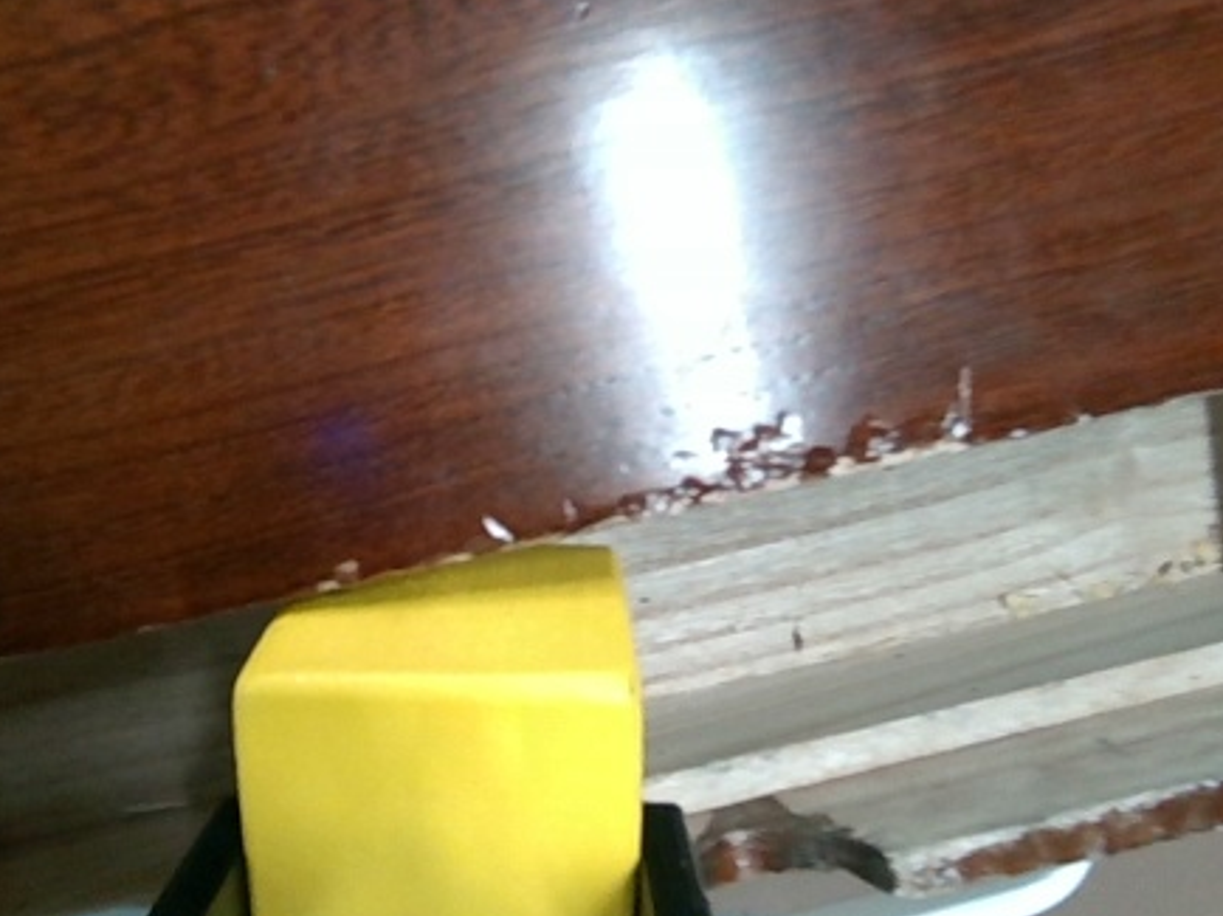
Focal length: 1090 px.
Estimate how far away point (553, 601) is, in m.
0.149
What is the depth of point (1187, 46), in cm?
15.8
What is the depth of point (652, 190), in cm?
14.8
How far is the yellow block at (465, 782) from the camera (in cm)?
12.8
